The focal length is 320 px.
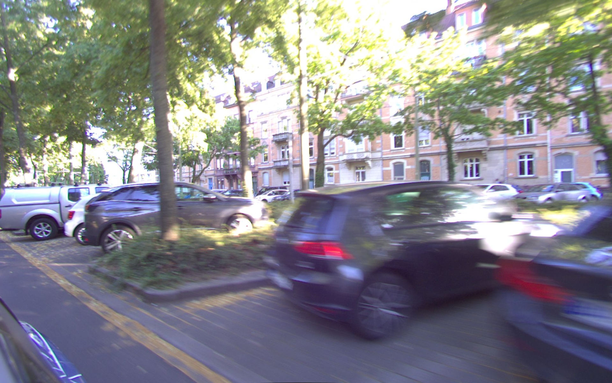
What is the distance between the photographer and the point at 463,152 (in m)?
32.0

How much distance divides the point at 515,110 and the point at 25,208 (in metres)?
35.3

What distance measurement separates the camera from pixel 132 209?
706 centimetres

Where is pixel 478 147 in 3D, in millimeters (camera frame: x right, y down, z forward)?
(16808, -3910, 30215)

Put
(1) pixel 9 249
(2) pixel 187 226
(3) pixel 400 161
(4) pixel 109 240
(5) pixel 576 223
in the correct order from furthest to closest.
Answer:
(3) pixel 400 161
(1) pixel 9 249
(4) pixel 109 240
(2) pixel 187 226
(5) pixel 576 223

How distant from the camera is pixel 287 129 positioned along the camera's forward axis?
46900 mm

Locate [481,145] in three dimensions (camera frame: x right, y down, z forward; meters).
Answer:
(17.03, -4.13, 30.12)

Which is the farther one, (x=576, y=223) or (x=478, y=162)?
(x=478, y=162)

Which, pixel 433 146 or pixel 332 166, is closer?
pixel 433 146

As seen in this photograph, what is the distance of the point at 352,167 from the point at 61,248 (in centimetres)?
3417

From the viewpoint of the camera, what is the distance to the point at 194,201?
24.7 feet

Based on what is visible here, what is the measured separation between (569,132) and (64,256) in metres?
34.9

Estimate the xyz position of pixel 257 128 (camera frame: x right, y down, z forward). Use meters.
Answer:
(-7.08, -9.64, 51.02)

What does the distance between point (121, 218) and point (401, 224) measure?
20.8 feet

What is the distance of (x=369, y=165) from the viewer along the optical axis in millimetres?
38168

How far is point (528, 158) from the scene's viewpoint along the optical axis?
2900cm

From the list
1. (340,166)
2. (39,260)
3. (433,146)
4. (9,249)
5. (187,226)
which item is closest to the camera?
(187,226)

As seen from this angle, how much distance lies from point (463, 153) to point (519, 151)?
463 cm

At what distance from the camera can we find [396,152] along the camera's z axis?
3653cm

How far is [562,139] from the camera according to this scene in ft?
89.2

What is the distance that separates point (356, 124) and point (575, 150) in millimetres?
19109

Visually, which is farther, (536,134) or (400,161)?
(400,161)

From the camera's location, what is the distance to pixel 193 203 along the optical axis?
759 cm
